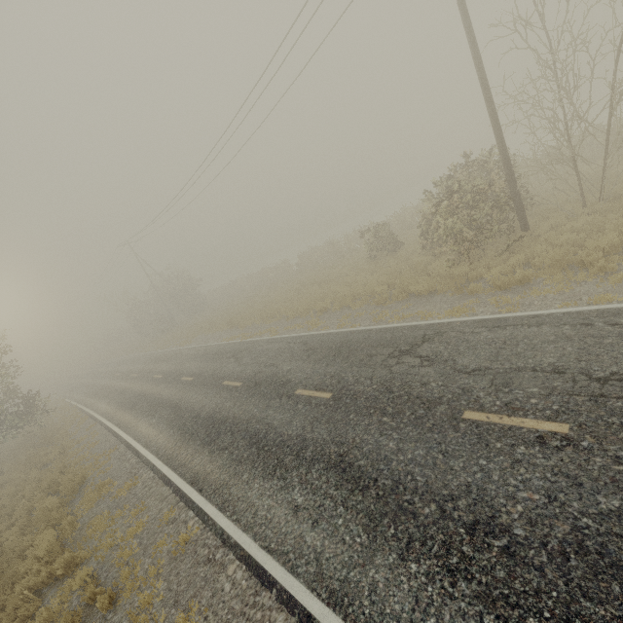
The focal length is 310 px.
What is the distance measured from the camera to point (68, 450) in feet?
52.7

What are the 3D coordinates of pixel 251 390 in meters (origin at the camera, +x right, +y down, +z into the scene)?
(-2.12, 2.81, 11.02)

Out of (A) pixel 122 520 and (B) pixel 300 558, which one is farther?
(A) pixel 122 520

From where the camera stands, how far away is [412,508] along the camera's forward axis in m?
4.63

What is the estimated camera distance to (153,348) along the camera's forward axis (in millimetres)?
34406

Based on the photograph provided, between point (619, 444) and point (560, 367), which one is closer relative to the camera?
point (619, 444)

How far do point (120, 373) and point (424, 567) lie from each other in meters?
30.7

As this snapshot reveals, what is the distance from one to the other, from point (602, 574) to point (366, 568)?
2.59 metres

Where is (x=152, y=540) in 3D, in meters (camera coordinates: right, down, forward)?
(-3.63, 5.23, 7.11)

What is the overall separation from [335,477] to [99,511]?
26.7 ft

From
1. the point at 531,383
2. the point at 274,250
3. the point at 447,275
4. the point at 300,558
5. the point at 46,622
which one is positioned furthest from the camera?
the point at 274,250

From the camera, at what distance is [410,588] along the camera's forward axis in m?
3.82

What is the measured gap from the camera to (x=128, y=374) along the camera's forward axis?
2556 centimetres

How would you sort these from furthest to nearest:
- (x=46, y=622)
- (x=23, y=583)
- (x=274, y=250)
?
1. (x=274, y=250)
2. (x=23, y=583)
3. (x=46, y=622)

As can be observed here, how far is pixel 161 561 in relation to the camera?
6.43 meters

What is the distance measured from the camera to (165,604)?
5.48m

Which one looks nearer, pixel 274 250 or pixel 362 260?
pixel 362 260

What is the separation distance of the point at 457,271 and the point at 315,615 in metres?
10.5

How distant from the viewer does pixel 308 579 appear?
453cm

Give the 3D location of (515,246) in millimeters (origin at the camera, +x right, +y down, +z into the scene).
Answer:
(7263, -2305, 11094)

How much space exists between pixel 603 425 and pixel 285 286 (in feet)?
77.6

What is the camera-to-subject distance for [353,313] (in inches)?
542

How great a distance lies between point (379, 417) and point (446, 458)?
178 cm
